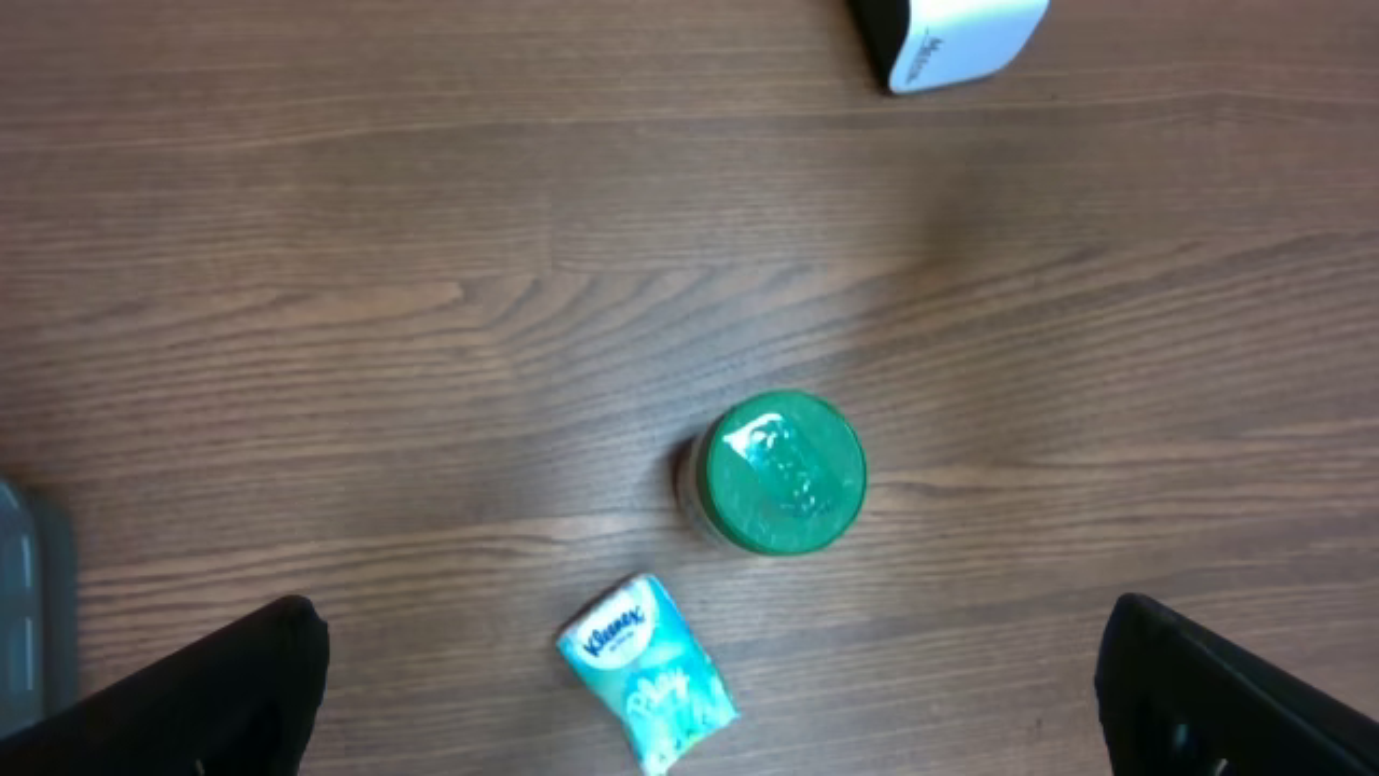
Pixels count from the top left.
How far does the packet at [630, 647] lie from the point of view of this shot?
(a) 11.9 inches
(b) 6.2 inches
(a)
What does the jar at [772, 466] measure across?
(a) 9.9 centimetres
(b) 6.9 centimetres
(b)
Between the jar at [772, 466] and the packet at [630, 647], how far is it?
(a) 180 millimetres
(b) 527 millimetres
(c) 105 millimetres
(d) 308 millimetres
(c)
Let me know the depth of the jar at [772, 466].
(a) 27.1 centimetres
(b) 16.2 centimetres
(a)
